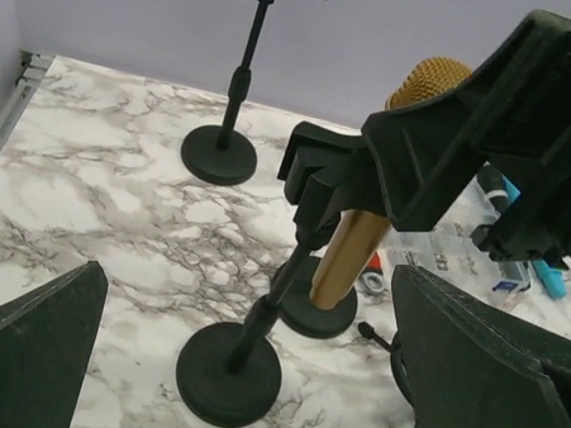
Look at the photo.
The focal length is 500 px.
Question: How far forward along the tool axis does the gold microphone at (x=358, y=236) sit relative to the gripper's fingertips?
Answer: 12.3 centimeters

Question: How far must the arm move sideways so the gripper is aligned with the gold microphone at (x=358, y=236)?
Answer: Right by 6.4 centimeters

